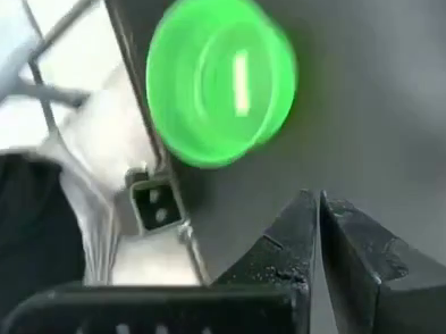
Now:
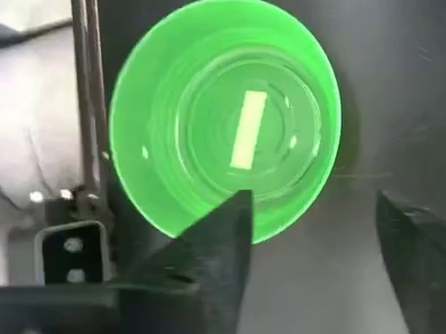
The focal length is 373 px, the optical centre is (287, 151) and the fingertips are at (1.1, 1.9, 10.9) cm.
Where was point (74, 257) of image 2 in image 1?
[157, 203]
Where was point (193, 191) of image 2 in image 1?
[216, 136]
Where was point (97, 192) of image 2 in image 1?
[164, 163]
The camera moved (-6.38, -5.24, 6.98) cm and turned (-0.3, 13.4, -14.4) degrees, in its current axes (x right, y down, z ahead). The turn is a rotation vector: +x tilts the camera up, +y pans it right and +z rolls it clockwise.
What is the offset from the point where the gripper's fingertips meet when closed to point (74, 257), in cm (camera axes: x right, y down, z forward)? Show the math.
Match in image 1: (157, 203)
Lens distortion: small
With the camera's turn undone = (157, 203) rotated by (0.3, -13.4, 14.4) degrees = (39, 157)
Disparity in y = 157 − 257 = -100 px
Pixels from centre = 157 − 151 = 6 px
Depth = (focal length × move down − pixels from centre × move ahead) ÷ disparity = (373 × (-5.24) − 6 × 6.98) ÷ (-100) = (-1954.52 − 41.88) ÷ (-100) = -1996.4 ÷ (-100) = 20.0 cm
Right of the camera = (x − centre x) × depth ÷ focal length = (74 − 287) × 20.0 ÷ 373 = -11.4 cm
Down from the camera = (y − centre y) × depth ÷ focal length = (257 − 151) × 20.0 ÷ 373 = 5.7 cm
From the fingertips = (right, down, depth) − fingertips = (-11.4, 5.7, 20.0) − (1.1, 1.9, 10.9) = (-12.5, 3.8, 9.1) cm
Would the fingertips close on that exact spot? no
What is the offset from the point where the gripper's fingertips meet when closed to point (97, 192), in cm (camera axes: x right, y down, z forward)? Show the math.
Match in image 1: (164, 163)
Lens distortion: small
With the camera's turn undone = (164, 163) rotated by (0.3, -13.4, 14.4) degrees = (59, 116)
Disparity in y = 116 − 192 = -76 px
Pixels from centre = 116 − 151 = -35 px
Depth = (focal length × move down − pixels from centre × move ahead) ÷ disparity = (373 × (-5.24) − (-35) × 6.98) ÷ (-76) = (-1954.52 − (-244.3)) ÷ (-76) = -1710.22 ÷ (-76) = 22.5 cm
Right of the camera = (x − centre x) × depth ÷ focal length = (97 − 287) × 22.5 ÷ 373 = -11.5 cm
Down from the camera = (y − centre y) × depth ÷ focal length = (192 − 151) × 22.5 ÷ 373 = 2.5 cm
From the fingertips = (right, down, depth) − fingertips = (-11.5, 2.5, 22.5) − (1.1, 1.9, 10.9) = (-12.6, 0.6, 11.6) cm
Would the fingertips close on that exact spot? no
